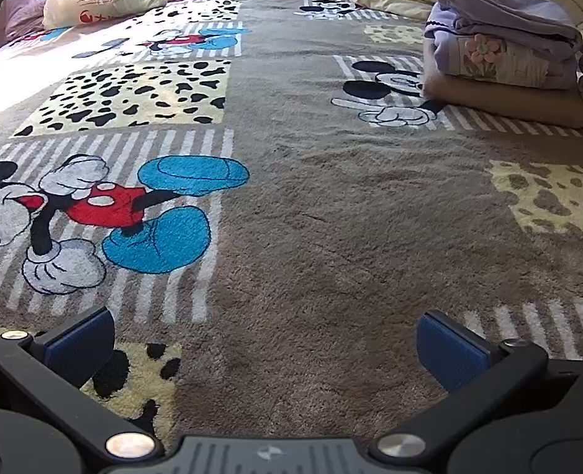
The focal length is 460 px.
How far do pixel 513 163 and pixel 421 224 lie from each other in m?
0.17

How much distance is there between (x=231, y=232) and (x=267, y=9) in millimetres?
919

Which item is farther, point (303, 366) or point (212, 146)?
point (212, 146)

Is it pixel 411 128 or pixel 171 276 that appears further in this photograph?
pixel 411 128

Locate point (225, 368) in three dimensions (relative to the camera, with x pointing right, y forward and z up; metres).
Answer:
(-0.041, 0.284, -0.084)

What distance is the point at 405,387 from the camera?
0.28 metres

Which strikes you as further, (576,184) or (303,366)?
(576,184)

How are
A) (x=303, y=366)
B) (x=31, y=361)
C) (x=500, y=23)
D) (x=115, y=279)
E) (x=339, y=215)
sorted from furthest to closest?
(x=500, y=23), (x=339, y=215), (x=115, y=279), (x=303, y=366), (x=31, y=361)

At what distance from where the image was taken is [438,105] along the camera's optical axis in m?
0.58

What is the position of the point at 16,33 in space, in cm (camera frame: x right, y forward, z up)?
(-86.2, 116.3, 62.7)

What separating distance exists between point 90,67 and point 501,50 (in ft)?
2.30

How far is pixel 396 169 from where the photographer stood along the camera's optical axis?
45.8cm

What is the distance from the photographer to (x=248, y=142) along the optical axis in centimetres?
51.1

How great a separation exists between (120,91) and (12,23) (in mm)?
955

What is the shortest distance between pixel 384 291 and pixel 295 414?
4.58 inches

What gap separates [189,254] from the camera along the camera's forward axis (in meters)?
0.37

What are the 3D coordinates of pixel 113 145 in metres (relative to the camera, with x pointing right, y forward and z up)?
(-0.210, 0.513, 0.107)

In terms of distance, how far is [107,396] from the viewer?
0.880ft

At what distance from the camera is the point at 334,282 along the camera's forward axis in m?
0.34

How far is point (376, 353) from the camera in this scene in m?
0.29

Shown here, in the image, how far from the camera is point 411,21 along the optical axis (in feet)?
3.13

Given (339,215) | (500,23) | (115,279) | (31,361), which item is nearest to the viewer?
(31,361)

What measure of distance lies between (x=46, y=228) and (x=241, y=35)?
0.64 metres
